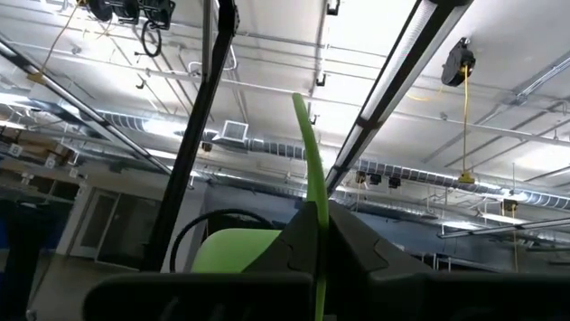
need distance the surface at 436,174 to the surface at 244,70
[metres] Roughly is fine. Answer in a sentence.
I'd say 3.0 meters.
need distance the surface at 102,39 to the surface at 501,251
[metres] Roughly is fine. Answer in a sentence.
I'd say 6.3 meters.
need distance the surface at 361,60 to the surface at 383,53
[metres] Roughly is fine. Answer in a sentence.
I'd say 0.2 meters.
Which one is more in the foreground, the surface at 501,251 or the surface at 361,60? Answer in a sentence.
The surface at 361,60 is closer.
Along the viewing direction, how far away is the surface at 193,75? [metres] Roughly is fine. Answer in a sentence.
It's about 3.4 meters away.
